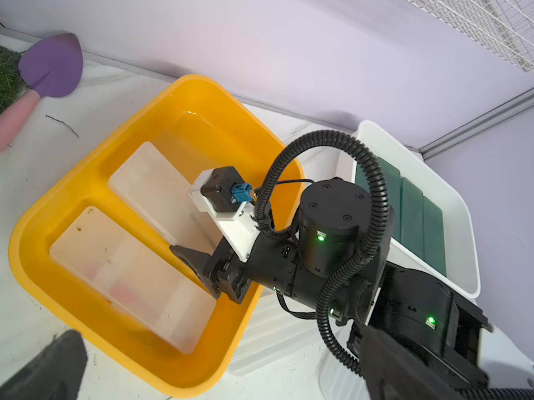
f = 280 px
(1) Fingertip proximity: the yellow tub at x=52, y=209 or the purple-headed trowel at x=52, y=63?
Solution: Of the purple-headed trowel at x=52, y=63 and the yellow tub at x=52, y=209, the fingertips are closer to the yellow tub.
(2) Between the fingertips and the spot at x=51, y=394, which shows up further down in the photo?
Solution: In the photo, the spot at x=51, y=394 appears further down.
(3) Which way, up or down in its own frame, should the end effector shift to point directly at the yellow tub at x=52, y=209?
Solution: To aim directly at the yellow tub at x=52, y=209, the end effector must shift, in its own frame, down.
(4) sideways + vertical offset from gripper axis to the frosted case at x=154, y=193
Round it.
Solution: The in-plane displacement from the gripper axis to the frosted case at x=154, y=193 amounts to 0.10 metres to the left and 0.08 metres down.
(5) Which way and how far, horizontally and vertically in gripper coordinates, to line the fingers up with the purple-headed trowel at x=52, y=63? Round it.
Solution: To center the purple-headed trowel at x=52, y=63 on the tool axis, the gripper moves 0.25 metres to the left and 0.06 metres up.
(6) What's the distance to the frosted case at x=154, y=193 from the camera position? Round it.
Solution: The distance from the camera to the frosted case at x=154, y=193 is 0.37 metres.
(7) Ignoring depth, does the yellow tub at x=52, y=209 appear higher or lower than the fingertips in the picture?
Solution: In the picture, the yellow tub at x=52, y=209 appears higher than the fingertips.
